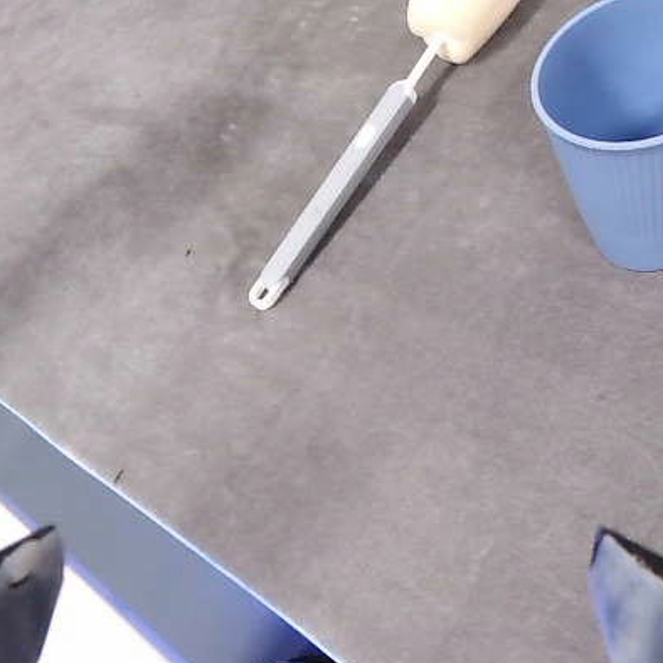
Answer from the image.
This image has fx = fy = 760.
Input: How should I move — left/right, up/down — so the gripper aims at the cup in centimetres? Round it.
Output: 15 to the right; 6 up
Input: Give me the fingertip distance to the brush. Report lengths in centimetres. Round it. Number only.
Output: 35
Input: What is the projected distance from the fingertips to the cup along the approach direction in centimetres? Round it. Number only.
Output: 26
